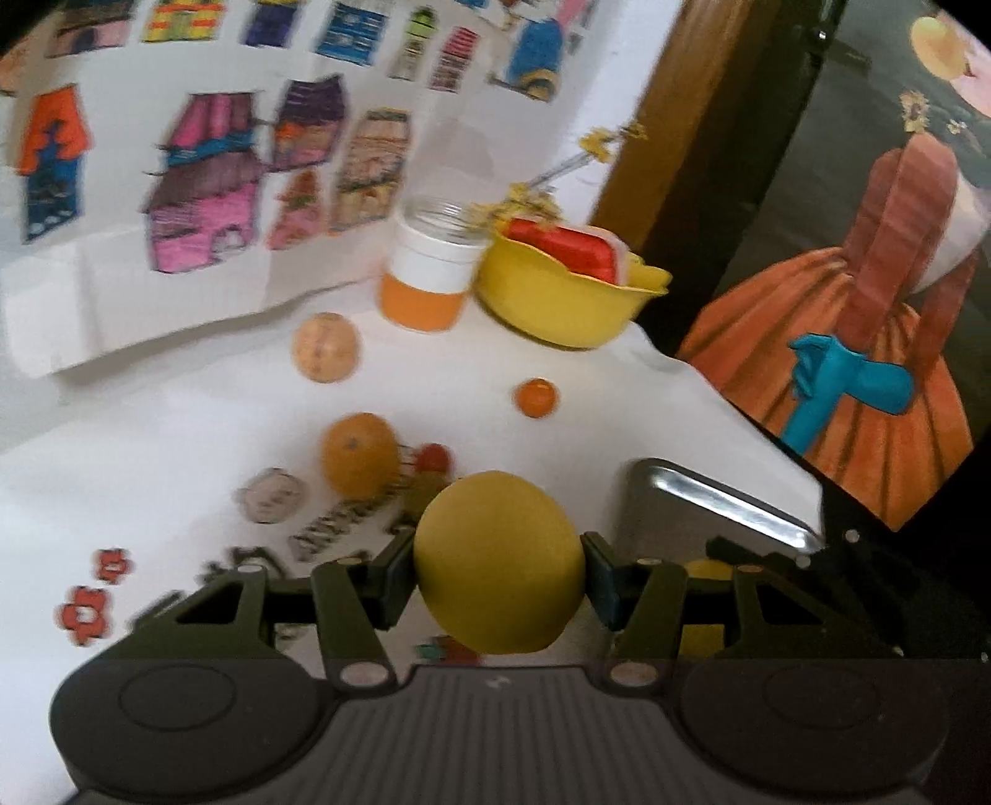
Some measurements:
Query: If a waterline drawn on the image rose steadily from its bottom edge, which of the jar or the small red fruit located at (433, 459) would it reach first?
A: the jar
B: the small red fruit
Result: B
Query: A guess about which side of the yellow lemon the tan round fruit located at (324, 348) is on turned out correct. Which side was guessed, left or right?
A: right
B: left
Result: B
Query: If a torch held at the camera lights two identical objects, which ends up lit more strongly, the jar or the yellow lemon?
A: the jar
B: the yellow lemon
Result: B
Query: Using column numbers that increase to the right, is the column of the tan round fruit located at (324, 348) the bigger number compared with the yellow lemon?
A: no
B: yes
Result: A
